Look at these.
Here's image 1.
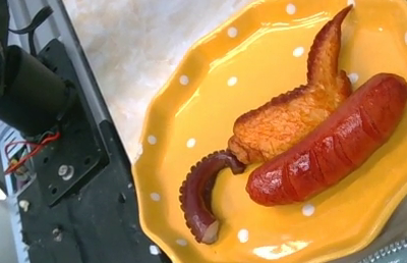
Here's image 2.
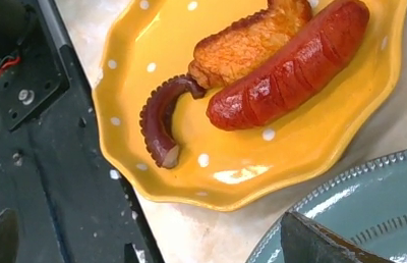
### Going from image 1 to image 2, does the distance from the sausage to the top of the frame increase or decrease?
Decrease.

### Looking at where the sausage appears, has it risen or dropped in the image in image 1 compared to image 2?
Dropped.

